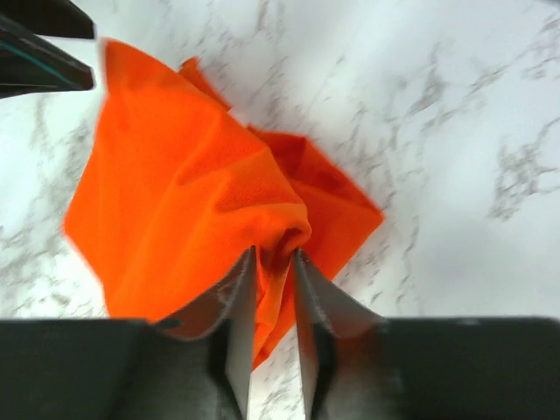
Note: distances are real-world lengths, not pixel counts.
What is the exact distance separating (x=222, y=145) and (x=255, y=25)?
6.85 inches

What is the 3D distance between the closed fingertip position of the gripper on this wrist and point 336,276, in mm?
114

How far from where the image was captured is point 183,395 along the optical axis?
4.2 cm

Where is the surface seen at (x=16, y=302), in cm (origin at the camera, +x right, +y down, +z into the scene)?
(-26.2, 9.2, 33.9)

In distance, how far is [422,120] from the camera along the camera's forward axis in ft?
0.788

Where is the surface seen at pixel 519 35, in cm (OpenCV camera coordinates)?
(16.1, -11.7, 22.6)

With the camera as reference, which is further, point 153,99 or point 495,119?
point 495,119

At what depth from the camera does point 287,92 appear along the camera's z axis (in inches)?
10.65

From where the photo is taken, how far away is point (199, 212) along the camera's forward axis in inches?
6.13

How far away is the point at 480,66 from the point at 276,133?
0.149m

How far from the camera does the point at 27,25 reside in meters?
0.188

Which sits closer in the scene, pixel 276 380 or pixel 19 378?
pixel 19 378

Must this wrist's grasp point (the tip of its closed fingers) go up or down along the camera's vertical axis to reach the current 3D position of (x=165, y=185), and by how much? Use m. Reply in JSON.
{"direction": "up", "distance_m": 0.034}

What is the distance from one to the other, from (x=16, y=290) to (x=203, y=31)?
311 mm

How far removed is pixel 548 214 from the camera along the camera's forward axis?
0.706 ft

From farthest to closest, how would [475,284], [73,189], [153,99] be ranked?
[73,189] > [475,284] > [153,99]

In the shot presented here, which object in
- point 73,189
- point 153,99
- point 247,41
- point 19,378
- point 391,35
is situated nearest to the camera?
point 19,378

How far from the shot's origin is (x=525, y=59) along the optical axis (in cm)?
22.4

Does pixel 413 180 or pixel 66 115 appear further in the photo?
pixel 66 115

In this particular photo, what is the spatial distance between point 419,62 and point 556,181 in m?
0.119

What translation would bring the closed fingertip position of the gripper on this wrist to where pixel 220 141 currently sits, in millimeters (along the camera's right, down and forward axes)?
(-25, -53, 11)

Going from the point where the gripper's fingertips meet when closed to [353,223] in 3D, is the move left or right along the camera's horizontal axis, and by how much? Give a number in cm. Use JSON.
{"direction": "right", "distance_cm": 5.4}

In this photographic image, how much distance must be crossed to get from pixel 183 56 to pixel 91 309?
0.799 feet

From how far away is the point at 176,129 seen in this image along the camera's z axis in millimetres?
173

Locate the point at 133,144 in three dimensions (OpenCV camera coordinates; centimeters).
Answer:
(-8.2, -3.7, 19.2)

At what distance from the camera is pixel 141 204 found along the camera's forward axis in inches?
7.59

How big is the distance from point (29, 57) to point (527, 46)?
291mm
